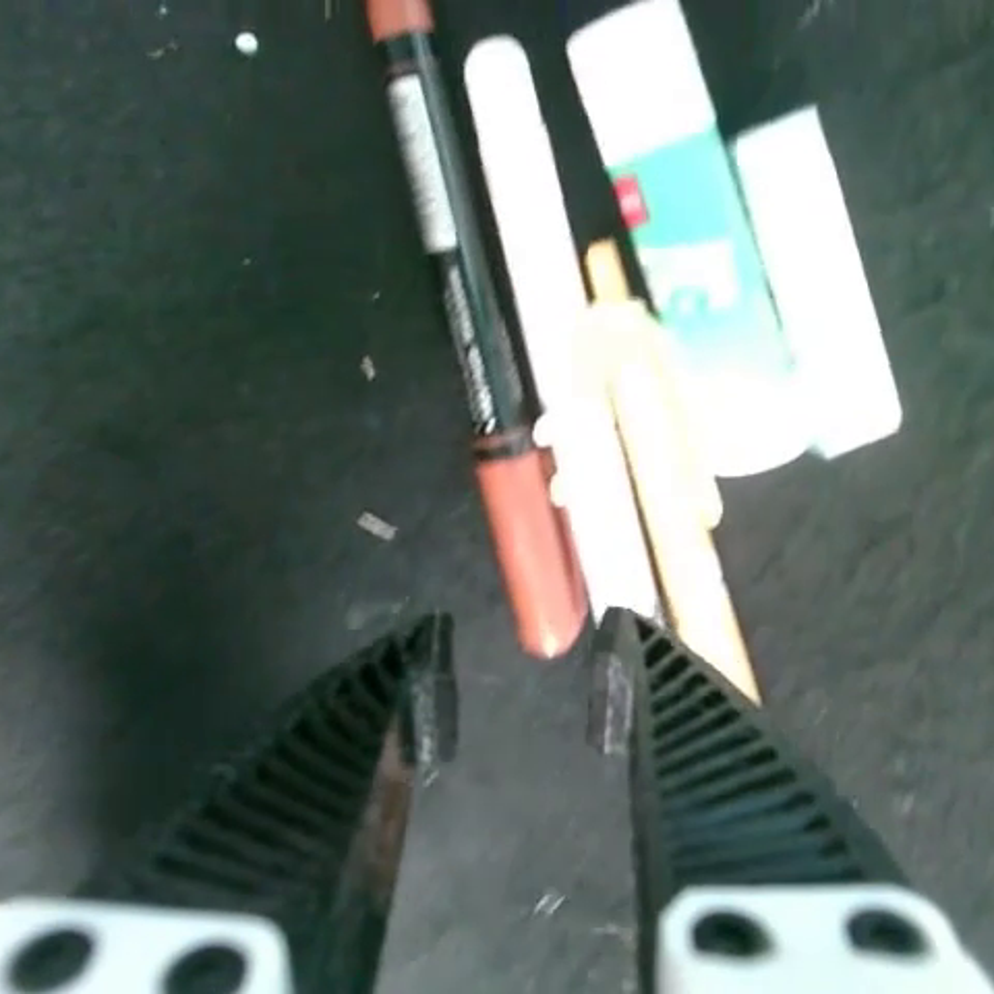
If the teal label at (676, 218) were pushed sideways until it fit snugly against the red-capped pen at (460, 342), which way would it travel in the photo, right or left?
[1] right
[2] left
2
In the camera image, which way should you move to go from the white pen at (531, 311) toward the white eraser at (816, 272), left or right?
[1] right
[2] left
1
Copying the photo's arrangement of the white eraser at (816, 272) and the red-capped pen at (460, 342) onto a shelf, which side would the white eraser at (816, 272) occupy, left or right?
[1] right
[2] left
1
